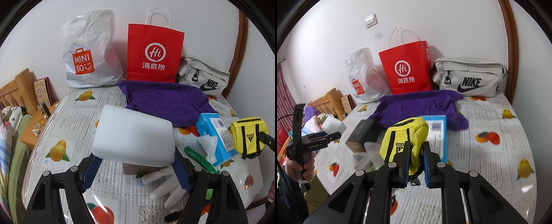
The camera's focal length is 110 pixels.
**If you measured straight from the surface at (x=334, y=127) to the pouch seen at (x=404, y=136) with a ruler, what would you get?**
22.6cm or so.

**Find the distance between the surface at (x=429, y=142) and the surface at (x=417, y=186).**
I get 11.4cm.

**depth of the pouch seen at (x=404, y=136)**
Close to 13.6cm.

